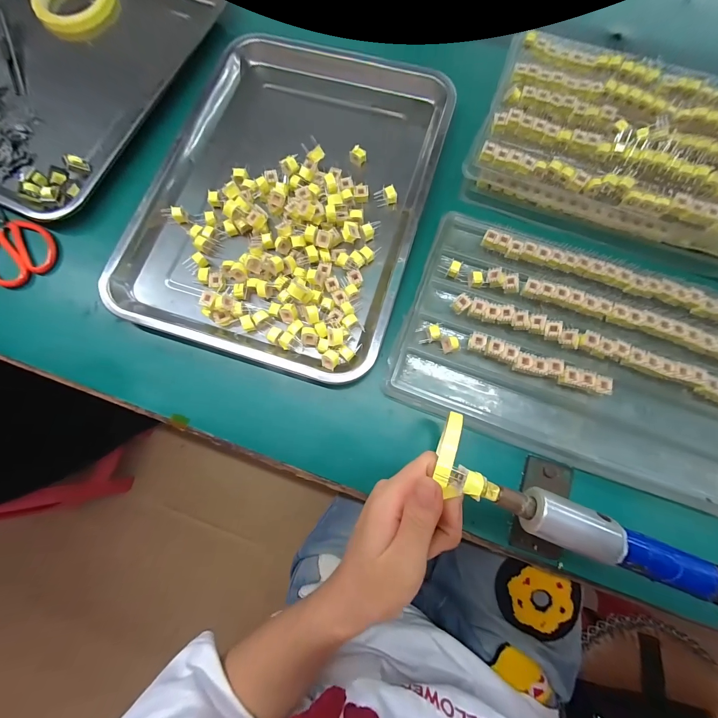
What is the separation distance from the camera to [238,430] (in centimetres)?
29.9

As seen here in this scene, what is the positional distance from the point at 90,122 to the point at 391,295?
0.426 m

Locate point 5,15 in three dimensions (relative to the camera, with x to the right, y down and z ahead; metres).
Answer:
(-0.451, -0.439, 0.388)

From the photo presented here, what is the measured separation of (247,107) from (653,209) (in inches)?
18.41

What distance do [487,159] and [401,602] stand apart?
392 mm

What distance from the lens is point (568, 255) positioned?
30.4 centimetres

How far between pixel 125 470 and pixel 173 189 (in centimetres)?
96.2

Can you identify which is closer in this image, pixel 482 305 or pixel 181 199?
pixel 482 305

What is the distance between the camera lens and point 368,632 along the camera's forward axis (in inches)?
13.69

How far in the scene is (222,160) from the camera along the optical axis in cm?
36.8

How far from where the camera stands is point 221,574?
188.2 cm

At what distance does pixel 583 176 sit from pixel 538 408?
0.228 metres

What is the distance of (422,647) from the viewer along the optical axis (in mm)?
323

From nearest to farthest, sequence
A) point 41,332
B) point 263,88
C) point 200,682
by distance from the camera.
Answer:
1. point 200,682
2. point 41,332
3. point 263,88

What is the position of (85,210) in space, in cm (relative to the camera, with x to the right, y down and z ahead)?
(-30.9, -16.8, 34.4)

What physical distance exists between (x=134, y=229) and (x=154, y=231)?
0.018 metres

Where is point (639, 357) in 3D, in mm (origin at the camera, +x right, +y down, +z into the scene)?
(258, -1, 280)

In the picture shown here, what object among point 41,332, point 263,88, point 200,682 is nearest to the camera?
point 200,682

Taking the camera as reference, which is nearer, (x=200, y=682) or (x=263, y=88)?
(x=200, y=682)

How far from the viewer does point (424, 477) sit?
7.20 inches

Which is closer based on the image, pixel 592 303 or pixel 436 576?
pixel 592 303

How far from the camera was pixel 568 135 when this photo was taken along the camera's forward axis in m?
0.308

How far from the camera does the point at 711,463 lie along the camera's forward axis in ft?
0.903
